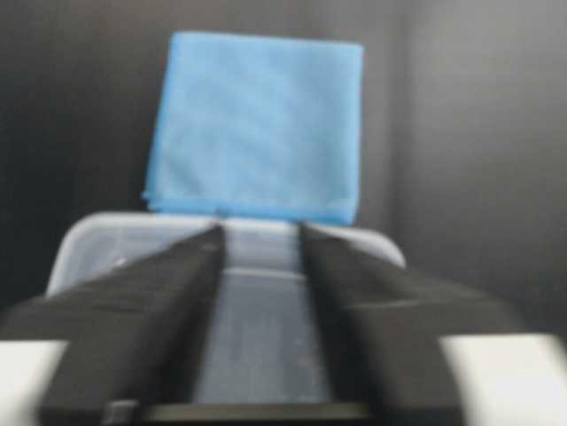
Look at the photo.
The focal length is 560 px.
Taking depth into account, the surface at 123,35 and the surface at 79,254 are 186 millimeters apart.
As the crow flies, the surface at 272,209 to the surface at 241,394 is 125 millimeters.
The real-world distance between the surface at 115,130 and the surface at 476,256 is approximately 273 millimeters.
The depth of the surface at 476,256 is 382 millimeters.
